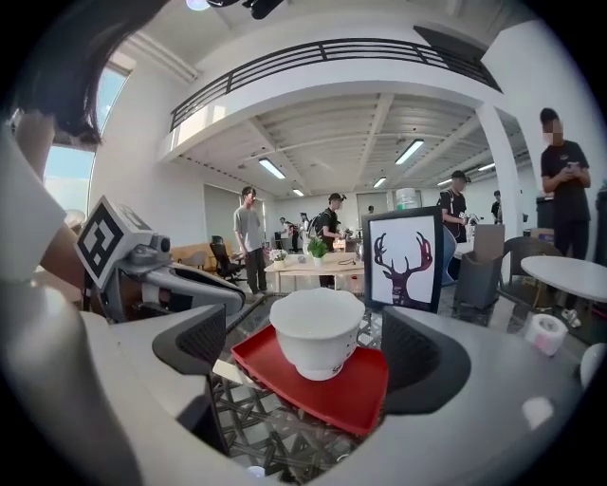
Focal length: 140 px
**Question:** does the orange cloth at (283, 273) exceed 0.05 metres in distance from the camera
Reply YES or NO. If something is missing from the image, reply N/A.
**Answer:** N/A

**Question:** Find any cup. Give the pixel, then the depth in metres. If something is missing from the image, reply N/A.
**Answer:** (318, 333), 0.1 metres

